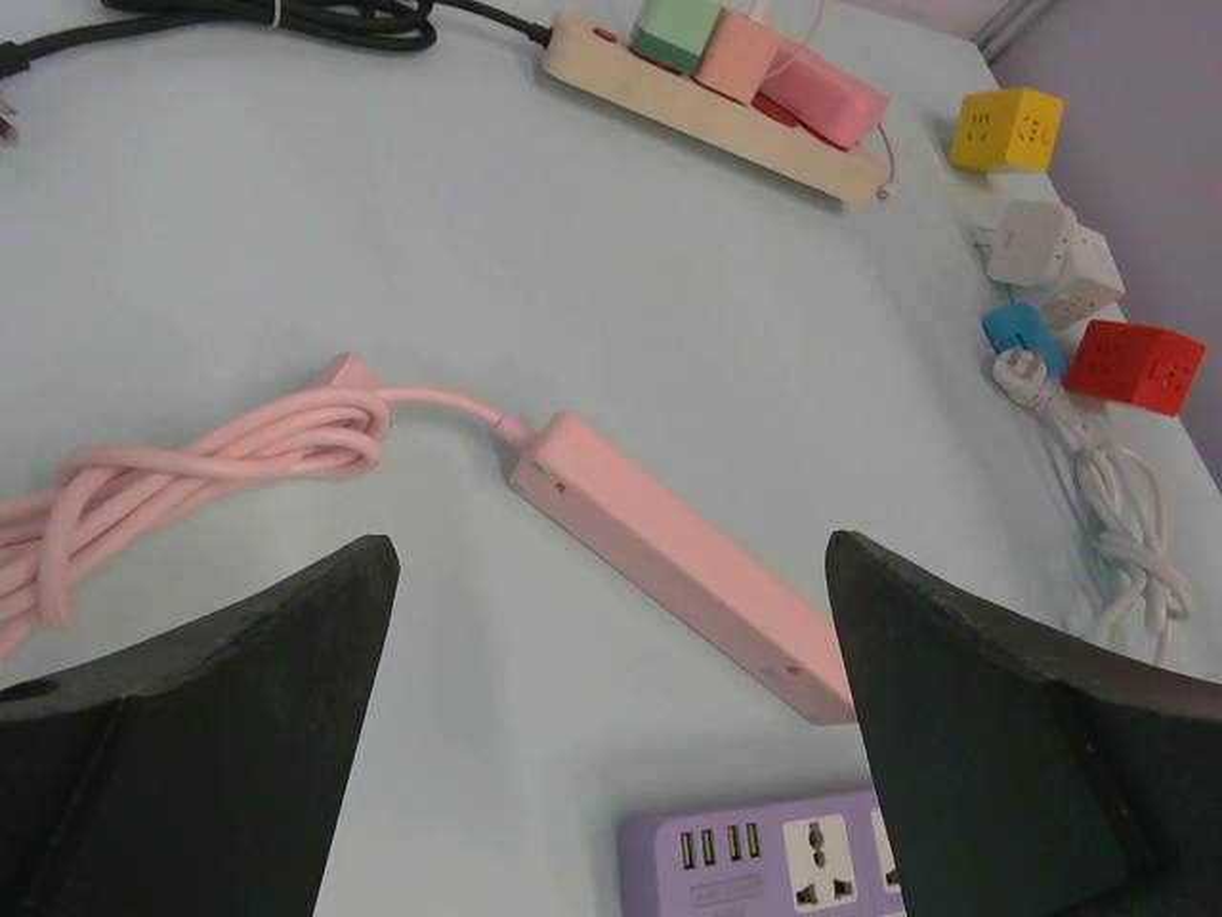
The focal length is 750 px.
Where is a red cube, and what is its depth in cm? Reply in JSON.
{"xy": [1135, 363], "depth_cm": 55.4}
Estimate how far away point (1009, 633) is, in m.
0.094
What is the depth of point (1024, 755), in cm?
8.0
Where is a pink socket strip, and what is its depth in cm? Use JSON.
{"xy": [117, 491], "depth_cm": 24.5}
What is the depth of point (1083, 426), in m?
0.552
